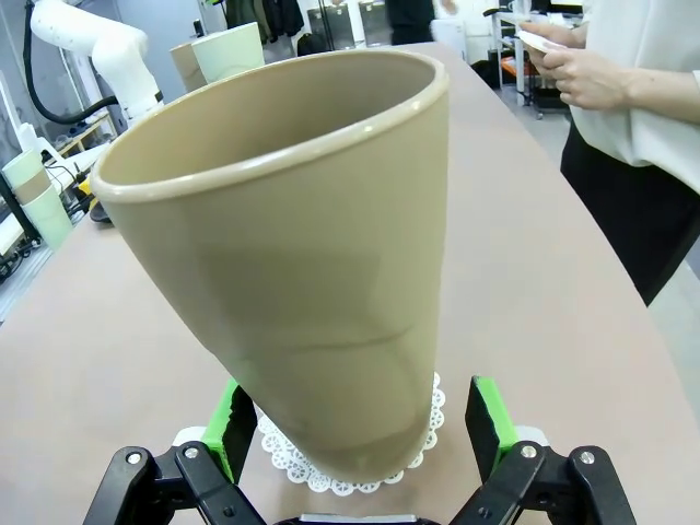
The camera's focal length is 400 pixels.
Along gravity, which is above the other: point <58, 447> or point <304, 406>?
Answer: point <304, 406>
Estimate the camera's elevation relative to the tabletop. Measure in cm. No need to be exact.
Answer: 18 cm
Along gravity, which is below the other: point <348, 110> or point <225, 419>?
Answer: point <225, 419>
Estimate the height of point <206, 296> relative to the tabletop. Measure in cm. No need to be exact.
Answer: 13 cm
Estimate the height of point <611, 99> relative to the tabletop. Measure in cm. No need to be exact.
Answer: 3 cm
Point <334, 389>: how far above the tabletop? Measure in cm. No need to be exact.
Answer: 10 cm
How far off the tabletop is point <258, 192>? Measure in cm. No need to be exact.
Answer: 15 cm
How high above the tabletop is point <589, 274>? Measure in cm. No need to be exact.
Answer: 0 cm
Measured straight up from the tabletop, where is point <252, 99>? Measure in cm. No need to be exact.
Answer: 15 cm
